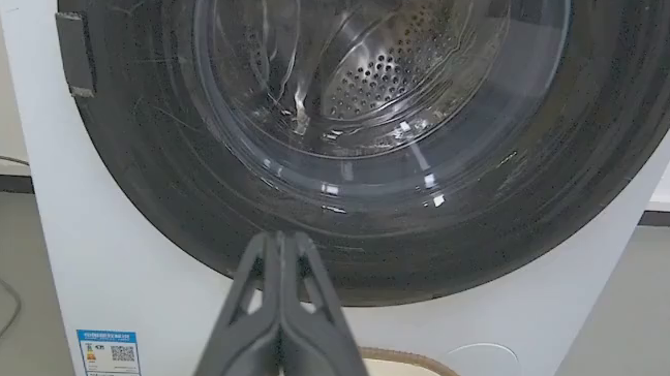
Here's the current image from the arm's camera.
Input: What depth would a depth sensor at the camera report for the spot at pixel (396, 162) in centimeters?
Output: ~54.1 cm
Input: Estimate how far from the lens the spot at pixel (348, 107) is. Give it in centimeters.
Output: ~52.2 cm
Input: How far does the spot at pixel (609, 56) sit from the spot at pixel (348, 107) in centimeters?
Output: ~23.0 cm
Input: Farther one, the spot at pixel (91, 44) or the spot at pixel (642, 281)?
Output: The spot at pixel (642, 281)
